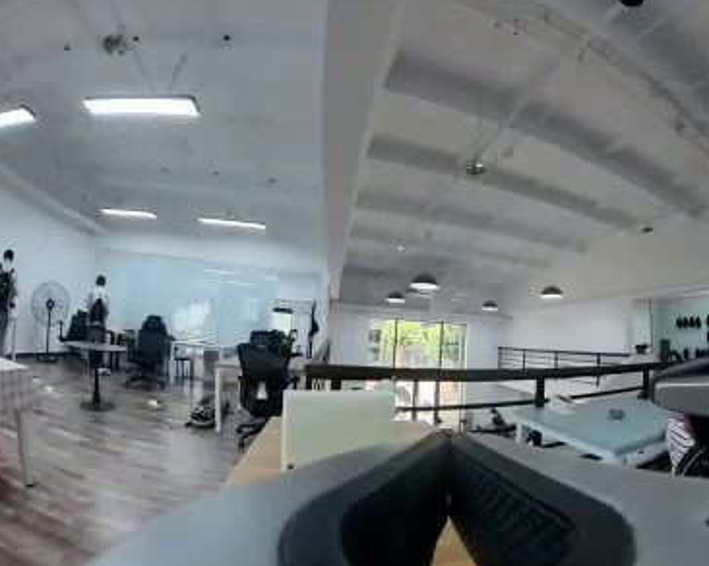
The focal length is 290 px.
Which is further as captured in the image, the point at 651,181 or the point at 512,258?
the point at 512,258

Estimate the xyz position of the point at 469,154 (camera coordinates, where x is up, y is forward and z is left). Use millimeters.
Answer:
(1812, 3628, -1500)

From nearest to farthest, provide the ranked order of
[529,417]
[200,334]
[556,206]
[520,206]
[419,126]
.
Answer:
1. [529,417]
2. [419,126]
3. [556,206]
4. [520,206]
5. [200,334]

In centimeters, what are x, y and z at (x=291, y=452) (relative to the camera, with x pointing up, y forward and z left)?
(-33.8, 55.9, 14.2)

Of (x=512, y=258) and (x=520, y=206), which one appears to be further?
(x=512, y=258)

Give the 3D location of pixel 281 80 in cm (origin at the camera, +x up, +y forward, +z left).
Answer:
(210.4, 285.4, 86.5)

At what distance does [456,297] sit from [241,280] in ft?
14.57

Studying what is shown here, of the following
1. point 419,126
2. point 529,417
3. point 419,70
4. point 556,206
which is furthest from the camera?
point 556,206

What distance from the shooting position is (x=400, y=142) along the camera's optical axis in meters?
3.70

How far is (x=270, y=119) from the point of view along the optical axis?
11.546 feet

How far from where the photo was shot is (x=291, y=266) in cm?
609.0

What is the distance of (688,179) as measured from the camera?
233.1 centimetres

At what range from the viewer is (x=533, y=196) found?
156.14 inches

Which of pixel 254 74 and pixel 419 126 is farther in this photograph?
pixel 419 126

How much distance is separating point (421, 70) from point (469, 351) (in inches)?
198.55

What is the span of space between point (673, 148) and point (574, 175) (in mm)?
1495

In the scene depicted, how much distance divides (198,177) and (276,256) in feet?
6.82

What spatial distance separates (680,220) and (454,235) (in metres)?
4.77

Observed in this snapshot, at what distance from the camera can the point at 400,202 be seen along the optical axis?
5.28m

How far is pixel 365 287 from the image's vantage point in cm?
612.9

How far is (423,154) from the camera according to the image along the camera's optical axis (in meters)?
3.85

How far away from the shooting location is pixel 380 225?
6.02 meters

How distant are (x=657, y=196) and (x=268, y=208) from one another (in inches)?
279.53
